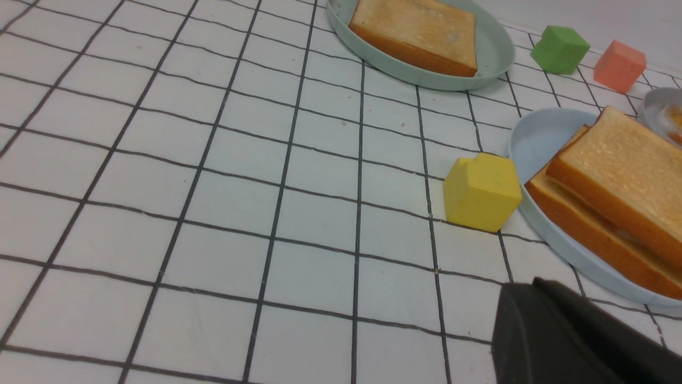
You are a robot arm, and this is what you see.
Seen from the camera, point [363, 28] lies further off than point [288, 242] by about 17 centimetres.
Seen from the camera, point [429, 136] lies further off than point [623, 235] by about 7 centimetres.
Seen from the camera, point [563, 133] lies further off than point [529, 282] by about 11 centimetres.
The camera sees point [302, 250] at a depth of 27 centimetres.
